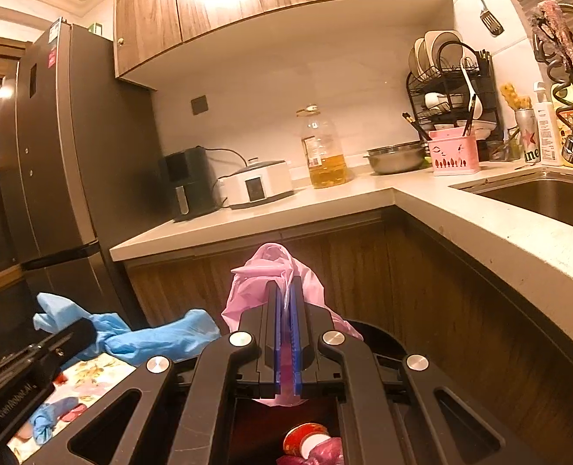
range the crumpled pink plastic bag at pixel (251, 290) to the wooden counter at pixel (502, 241):
255 mm.
distant one of the wooden counter at pixel (502, 241), the red cup at pixel (306, 441):
The red cup.
camera-nearest of the crumpled pink plastic bag at pixel (251, 290) and pixel (405, 156):
The crumpled pink plastic bag at pixel (251, 290).
Distance (the red cup at pixel (306, 441), pixel (312, 266)):
529 mm.
pixel (269, 142)/pixel (259, 234) closer to camera:
Pixel (259, 234).
pixel (68, 139) depth:
667 mm.
pixel (301, 156) camera depth:
1239 mm.
